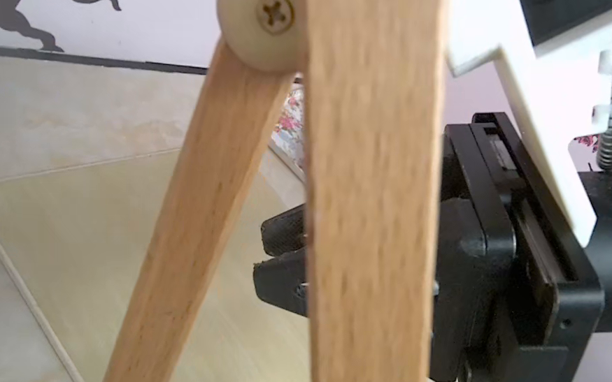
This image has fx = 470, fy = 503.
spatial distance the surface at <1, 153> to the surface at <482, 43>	47.2 cm
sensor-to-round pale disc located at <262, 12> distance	8.4 cm
